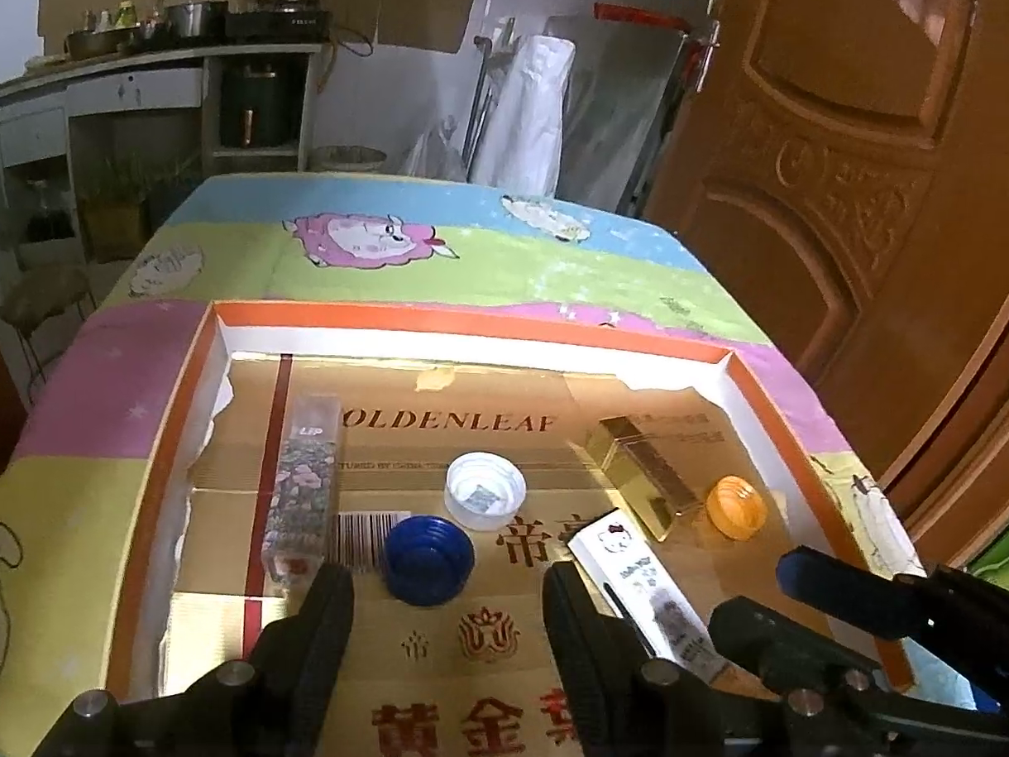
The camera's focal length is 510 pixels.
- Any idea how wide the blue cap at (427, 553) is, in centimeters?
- about 3.0 cm
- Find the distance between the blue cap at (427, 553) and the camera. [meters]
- about 0.163 m
